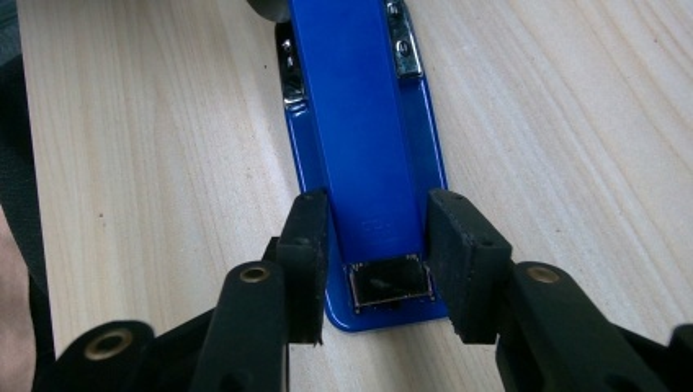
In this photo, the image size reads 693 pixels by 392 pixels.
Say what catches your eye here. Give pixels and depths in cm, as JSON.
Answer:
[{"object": "stapler", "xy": [360, 147], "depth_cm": 8.6}]

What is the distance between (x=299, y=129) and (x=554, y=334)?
0.311ft

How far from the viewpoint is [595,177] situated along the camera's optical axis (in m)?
0.127

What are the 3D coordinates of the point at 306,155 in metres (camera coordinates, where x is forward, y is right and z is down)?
(0.122, -0.013, -0.014)

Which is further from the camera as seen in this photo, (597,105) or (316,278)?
(597,105)

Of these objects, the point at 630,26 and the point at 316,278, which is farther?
the point at 630,26

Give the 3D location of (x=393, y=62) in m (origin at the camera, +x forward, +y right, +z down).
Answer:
(0.086, 0.011, -0.032)

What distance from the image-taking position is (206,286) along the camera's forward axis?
14.0cm

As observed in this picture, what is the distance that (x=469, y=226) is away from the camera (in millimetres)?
75

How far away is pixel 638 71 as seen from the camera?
0.134m

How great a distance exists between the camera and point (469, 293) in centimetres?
7.1

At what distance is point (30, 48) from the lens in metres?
0.184

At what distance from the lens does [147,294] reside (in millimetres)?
143

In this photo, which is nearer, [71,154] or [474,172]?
[474,172]

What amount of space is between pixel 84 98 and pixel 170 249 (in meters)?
0.092

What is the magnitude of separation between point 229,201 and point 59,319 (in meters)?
0.086

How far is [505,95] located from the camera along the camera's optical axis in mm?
139
